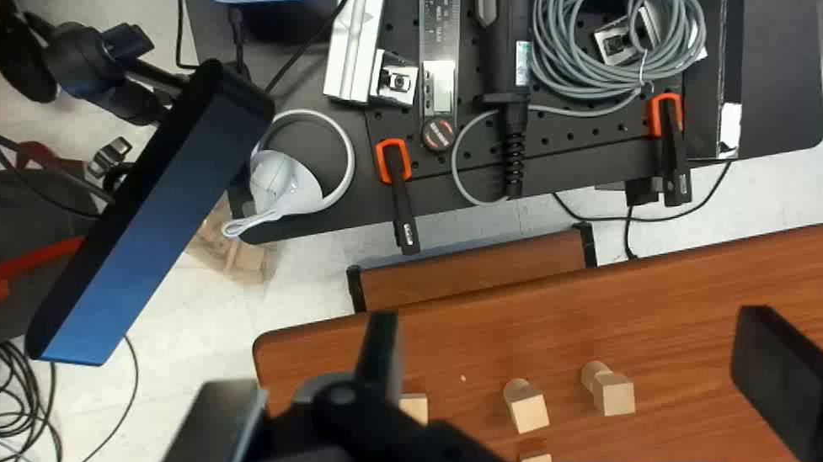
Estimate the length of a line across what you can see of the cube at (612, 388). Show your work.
Real span ≈ 3.9 cm
Endpoints: (612, 373), (614, 415)
Span in the image = √((614 - 612)² + (415 - 373)²) = 42 px
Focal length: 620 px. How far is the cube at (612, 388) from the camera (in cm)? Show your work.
Depth = focal length · real span / span in the image = 620 · 3.9 / 42 = 57.6 cm
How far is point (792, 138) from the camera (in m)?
0.621
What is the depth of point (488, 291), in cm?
61.8
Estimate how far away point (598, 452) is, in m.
0.641
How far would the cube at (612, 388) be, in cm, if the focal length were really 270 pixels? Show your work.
Depth = focal length · real span / span in the image = 270 · 3.9 / 42 = 25.1 cm
